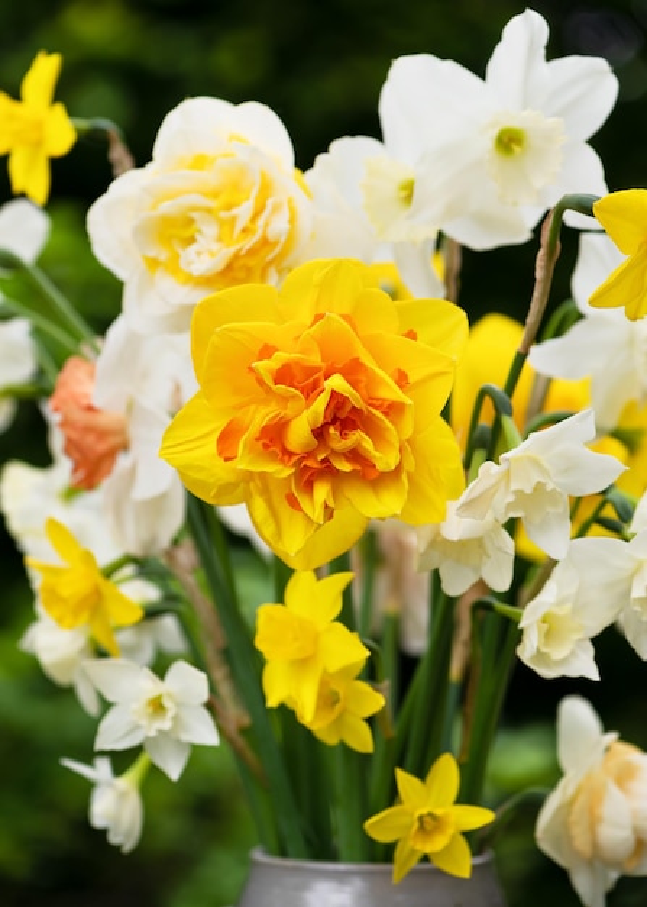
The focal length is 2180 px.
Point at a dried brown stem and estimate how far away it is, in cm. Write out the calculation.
Position in the image: (214, 658)
Opposite edges: (180, 545), (264, 783)
Size in the image = sqrt((264 - 180)^2 + (783 - 545)^2) = 252 px
Physical size: about 9.8 cm
Depth = focal length * physical size / size in the image = 2180 * 9.8 / 252 = 84.8 cm
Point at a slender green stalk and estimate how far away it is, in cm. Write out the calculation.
Position in the image: (246, 675)
Opposite edges: (191, 496), (298, 855)
Size in the image = sqrt((298 - 191)^2 + (855 - 496)^2) = 375 px
Physical size: about 14.3 cm
Depth = focal length * physical size / size in the image = 2180 * 14.3 / 375 = 83.1 cm
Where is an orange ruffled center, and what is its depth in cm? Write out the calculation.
Position in the image: (322, 420)
Opposite edges: (242, 468), (401, 370)
Size in the image = sqrt((401 - 242)^2 + (468 - 370)^2) = 187 px
Physical size: about 5.8 cm
Depth = focal length * physical size / size in the image = 2180 * 5.8 / 187 = 67.6 cm
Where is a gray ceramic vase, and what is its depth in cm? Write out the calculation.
Position in the image: (365, 884)
Opposite edges: (246, 884), (501, 890)
Size in the image = sqrt((501 - 246)^2 + (890 - 884)^2) = 255 px
Physical size: about 9.2 cm
Depth = focal length * physical size / size in the image = 2180 * 9.2 / 255 = 78.7 cm
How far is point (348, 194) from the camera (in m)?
0.809
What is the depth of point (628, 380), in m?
0.813
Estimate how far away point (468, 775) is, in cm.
81.6
